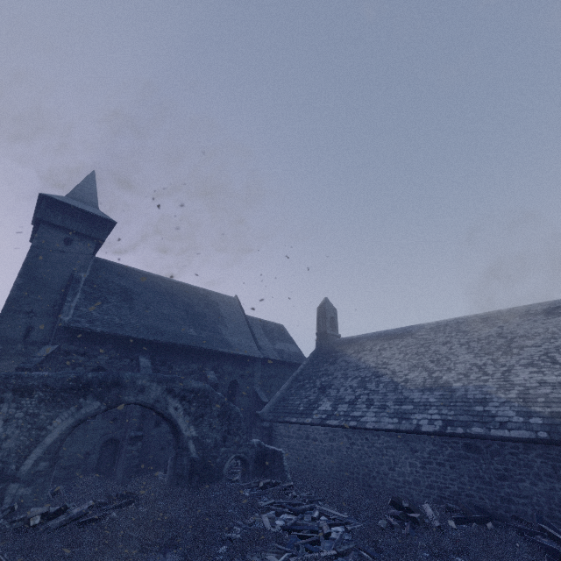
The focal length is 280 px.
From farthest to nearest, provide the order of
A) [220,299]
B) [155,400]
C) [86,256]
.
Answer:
[220,299], [86,256], [155,400]

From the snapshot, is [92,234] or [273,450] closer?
[273,450]

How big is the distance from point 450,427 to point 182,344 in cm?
1486

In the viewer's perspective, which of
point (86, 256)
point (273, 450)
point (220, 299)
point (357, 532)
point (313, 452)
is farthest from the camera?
point (220, 299)

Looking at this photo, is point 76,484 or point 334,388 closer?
point 76,484

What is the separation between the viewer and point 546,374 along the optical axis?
36.6 ft

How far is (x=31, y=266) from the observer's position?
16406 millimetres

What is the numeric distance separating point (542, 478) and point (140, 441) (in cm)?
1638

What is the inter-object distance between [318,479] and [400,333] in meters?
11.0

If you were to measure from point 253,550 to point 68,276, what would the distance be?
17.7 metres

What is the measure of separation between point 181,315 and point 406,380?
1548 centimetres

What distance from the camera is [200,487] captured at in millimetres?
12562

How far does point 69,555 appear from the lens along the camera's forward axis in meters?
6.99

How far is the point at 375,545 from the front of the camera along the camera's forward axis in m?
7.69

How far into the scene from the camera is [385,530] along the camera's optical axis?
8031 mm

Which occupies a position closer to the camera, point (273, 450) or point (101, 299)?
point (273, 450)

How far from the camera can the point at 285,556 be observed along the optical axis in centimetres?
711

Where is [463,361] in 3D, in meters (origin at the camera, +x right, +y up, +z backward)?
(9.23, -4.10, -14.17)

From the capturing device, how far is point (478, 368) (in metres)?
13.2

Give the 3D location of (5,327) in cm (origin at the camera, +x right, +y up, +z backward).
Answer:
(-1457, -249, -1488)

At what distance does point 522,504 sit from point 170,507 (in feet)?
39.4

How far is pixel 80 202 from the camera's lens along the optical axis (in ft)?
65.0

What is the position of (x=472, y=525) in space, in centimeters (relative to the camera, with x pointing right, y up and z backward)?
(626, -797, -912)
